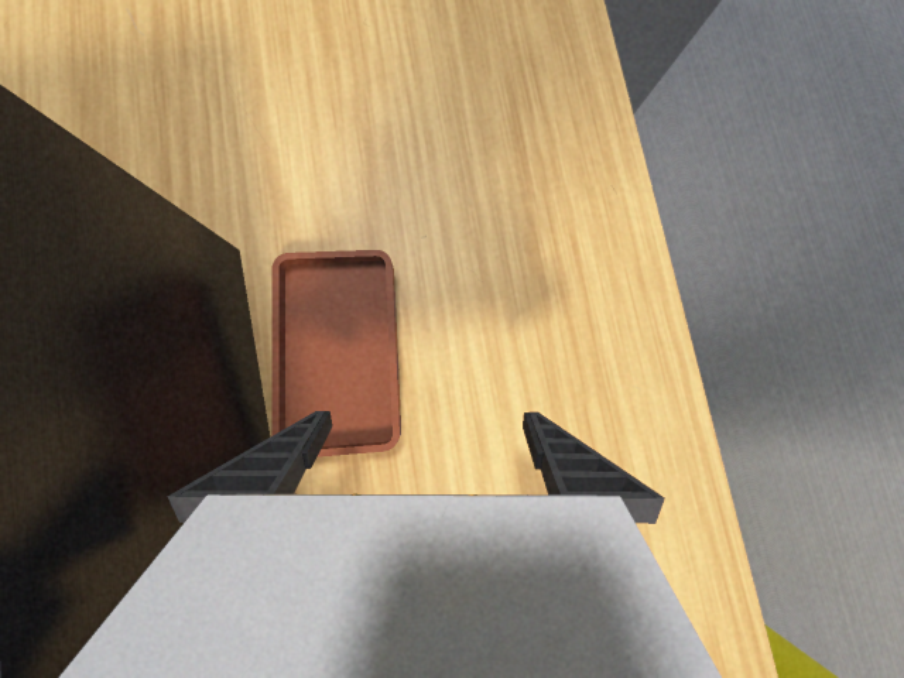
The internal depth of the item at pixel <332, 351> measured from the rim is 0.8 cm.
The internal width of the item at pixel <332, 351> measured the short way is 6.0 cm.
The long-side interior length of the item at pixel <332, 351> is 10.8 cm.
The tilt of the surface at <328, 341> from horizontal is 0°.
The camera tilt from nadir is 8°.
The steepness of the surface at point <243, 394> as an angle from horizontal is 90°.
